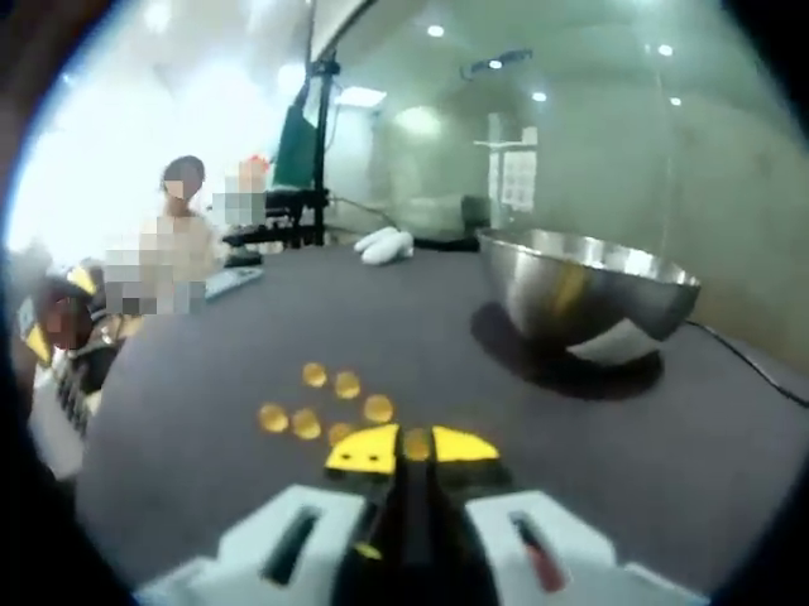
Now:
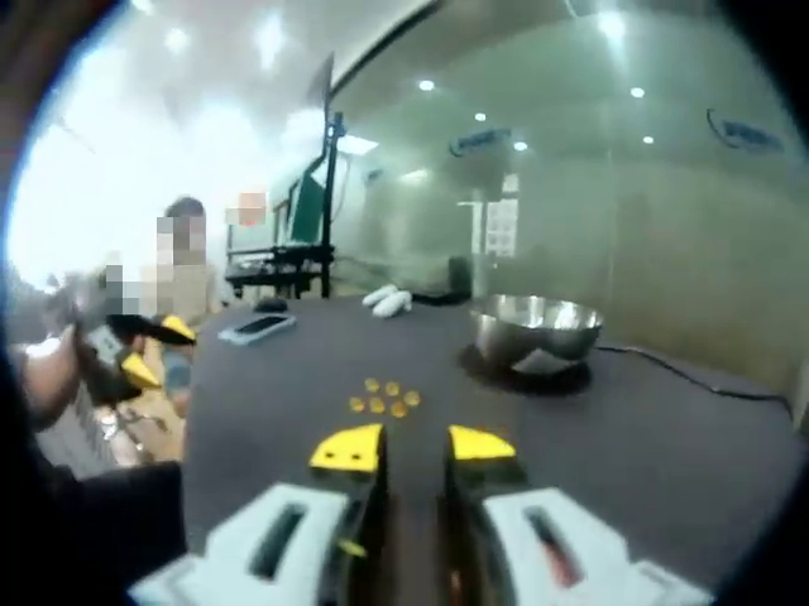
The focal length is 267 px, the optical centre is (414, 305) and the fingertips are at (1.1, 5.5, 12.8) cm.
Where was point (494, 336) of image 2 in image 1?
[539, 287]
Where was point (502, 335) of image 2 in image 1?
[556, 287]
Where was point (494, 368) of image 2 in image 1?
[526, 343]
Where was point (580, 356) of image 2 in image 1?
[669, 334]
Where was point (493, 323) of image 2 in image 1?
[537, 264]
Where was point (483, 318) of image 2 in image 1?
[518, 255]
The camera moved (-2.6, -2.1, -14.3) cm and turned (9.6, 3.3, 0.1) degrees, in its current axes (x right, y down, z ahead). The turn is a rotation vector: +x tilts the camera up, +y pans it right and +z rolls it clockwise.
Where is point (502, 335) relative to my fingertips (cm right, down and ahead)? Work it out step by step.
In image 1: (556, 287)
Lens distortion: too large to triangulate
Depth ≈ 28.2 cm
Right of the camera ≈ 9.7 cm
Down from the camera ≈ 3.3 cm
Offset = (right, down, depth) − fingertips = (9.7, 3.3, 28.2) − (1.1, 5.5, 12.8) = (8.6, -2.2, 15.4) cm
If I closed now, would that point be between the fingertips? no
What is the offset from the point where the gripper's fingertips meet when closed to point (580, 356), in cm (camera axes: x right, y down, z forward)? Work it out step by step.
In image 1: (669, 334)
Lens distortion: too large to triangulate
Depth ≈ 27.5 cm
Right of the camera ≈ 20.3 cm
Down from the camera ≈ 6.2 cm
Offset = (right, down, depth) − fingertips = (20.3, 6.2, 27.5) − (1.1, 5.5, 12.8) = (19.2, 0.7, 14.7) cm
If I closed now, would that point be between the fingertips? no
